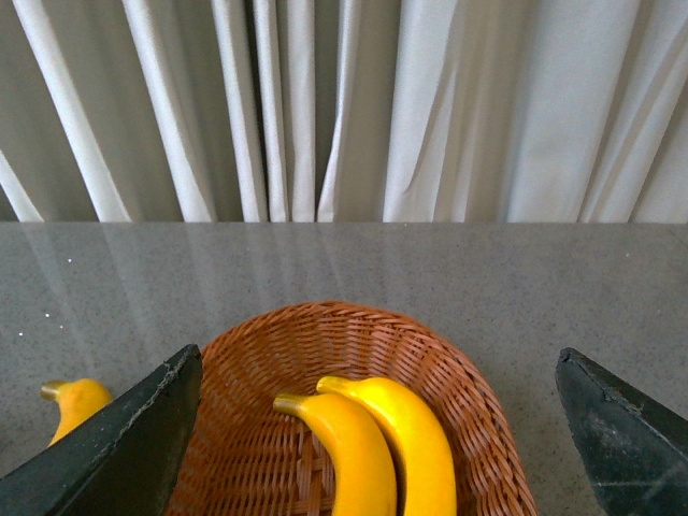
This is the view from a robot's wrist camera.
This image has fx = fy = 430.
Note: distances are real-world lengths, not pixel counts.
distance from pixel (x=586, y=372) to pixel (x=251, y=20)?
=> approx. 56.0 centimeters
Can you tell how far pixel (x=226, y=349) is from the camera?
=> approx. 34.7 centimeters
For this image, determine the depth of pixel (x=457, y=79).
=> approx. 50.1 centimeters
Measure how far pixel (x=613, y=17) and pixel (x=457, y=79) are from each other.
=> approx. 17.0 centimeters
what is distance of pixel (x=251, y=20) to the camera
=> approx. 51.9 centimeters
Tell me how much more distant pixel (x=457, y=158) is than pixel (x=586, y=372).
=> approx. 49.6 centimeters
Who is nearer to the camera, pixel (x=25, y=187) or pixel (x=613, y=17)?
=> pixel (x=613, y=17)
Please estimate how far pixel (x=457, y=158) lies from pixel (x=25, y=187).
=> approx. 63.8 centimeters
